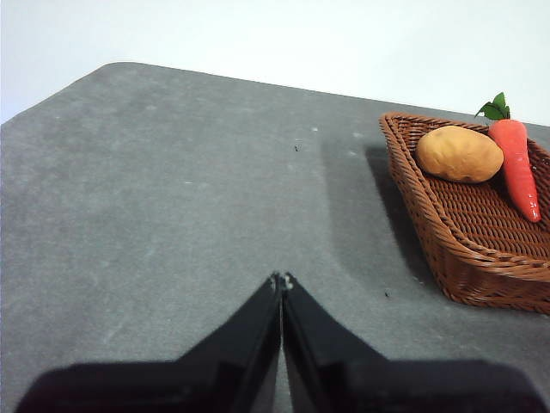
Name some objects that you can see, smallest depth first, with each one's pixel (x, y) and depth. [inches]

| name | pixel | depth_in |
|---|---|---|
| brown wicker basket | [479, 249] | 10.2 |
| brown potato | [452, 153] | 17.0 |
| orange carrot | [510, 135] | 17.8 |

